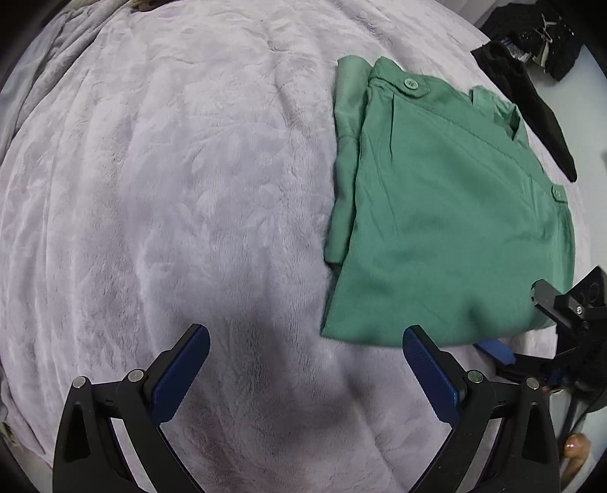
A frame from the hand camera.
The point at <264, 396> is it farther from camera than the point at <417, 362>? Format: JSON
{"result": true}
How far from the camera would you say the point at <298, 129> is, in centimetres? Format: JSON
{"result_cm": 24.0}
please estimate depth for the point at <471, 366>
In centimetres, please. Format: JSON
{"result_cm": 22.9}
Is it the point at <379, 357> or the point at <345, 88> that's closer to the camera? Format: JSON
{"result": "point at <379, 357>"}
